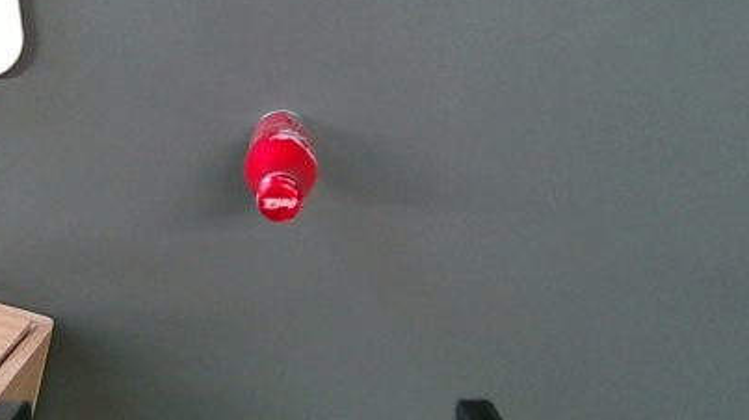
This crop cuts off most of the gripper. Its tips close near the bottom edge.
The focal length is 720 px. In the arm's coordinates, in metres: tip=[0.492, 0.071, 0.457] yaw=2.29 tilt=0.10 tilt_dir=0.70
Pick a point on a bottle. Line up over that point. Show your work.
Bottle: pixel (279, 166)
Where the gripper would land: (270, 125)
Gap right in the picture ≈ 0.007 m
Gap up in the picture ≈ -0.014 m
Picture right, in the arm's axes = (cos(yaw), sin(yaw)) = (cos(2.29), sin(2.29)) = (-0.659, 0.752)
Picture up, in the arm's axes = (-sin(yaw), cos(yaw)) = (-0.752, -0.659)
Move = gap right × picture right + gap up × picture up = 0.007 × (-0.659, 0.752) + (-0.014) × (-0.752, -0.659) = (0.006, 0.014) m
New position = tip + move = (0.492, 0.071) + (0.006, 0.014) = (0.498, 0.085) m
Distance to move = √(0.006² + 0.014²) = 0.015 m
Already lined up (within 0.02 m)? 0.015 < 0.02, so yes
